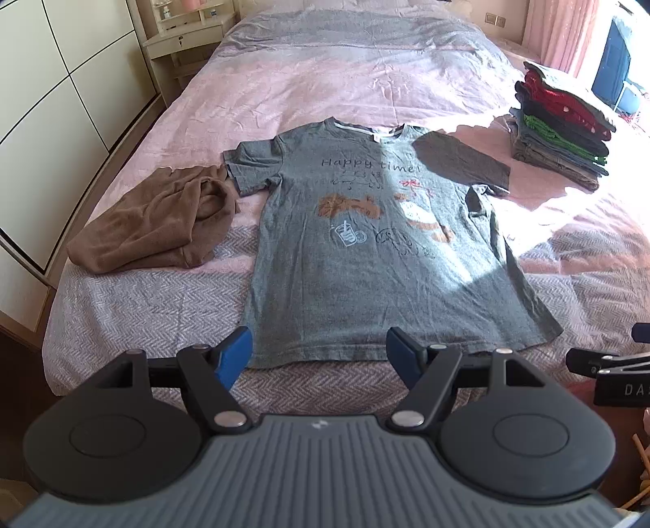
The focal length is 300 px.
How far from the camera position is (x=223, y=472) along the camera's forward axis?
43mm

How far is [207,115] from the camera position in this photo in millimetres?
777

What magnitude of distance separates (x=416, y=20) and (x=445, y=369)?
5.714ft

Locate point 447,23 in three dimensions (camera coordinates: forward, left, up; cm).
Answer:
(111.8, -67.5, 123.0)

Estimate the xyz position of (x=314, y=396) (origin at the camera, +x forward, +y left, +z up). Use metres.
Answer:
(0.343, 0.005, -0.169)

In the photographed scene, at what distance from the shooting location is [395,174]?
61.3 centimetres

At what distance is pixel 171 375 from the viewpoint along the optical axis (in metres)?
0.08

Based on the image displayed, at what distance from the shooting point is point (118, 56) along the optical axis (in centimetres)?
136.4

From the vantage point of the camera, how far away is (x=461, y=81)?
2.984 feet

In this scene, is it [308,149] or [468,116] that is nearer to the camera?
[308,149]

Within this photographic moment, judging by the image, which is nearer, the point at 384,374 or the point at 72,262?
the point at 384,374

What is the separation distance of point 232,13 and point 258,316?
212.0 cm

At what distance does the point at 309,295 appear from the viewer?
0.43 m

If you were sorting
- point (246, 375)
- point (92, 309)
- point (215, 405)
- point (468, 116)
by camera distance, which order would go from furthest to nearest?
point (468, 116) → point (92, 309) → point (246, 375) → point (215, 405)

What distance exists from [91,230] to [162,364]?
24.82 inches

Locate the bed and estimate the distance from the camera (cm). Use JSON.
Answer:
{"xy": [333, 80], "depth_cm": 87.0}

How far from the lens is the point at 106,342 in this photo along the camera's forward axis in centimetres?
39.7

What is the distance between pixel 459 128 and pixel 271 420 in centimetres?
88.0
